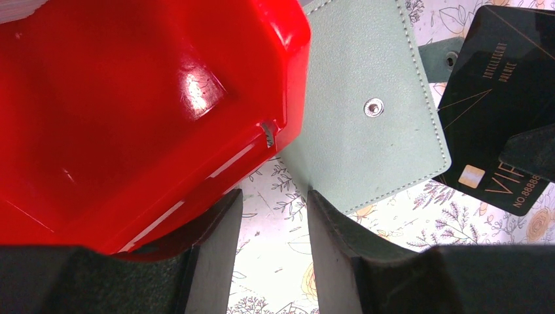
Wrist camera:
Question: Which way, left or right, should the card holder located at [366, 150] be dragged across the image to reach the red plastic bin located at [149, 85]?
Answer: left

Question: To bring the card holder located at [366, 150] over to the red plastic bin located at [149, 85], does the robot need to move it down or up in the image?
Answer: up

Question: To end up at the red plastic bin located at [149, 85], should the stowed card located at [498, 101] be nudged left or right?
Answer: left

Question: Which vertical direction in the image is the card holder located at [366, 150] from the stowed card located at [498, 101]? Answer up or down.
Answer: down

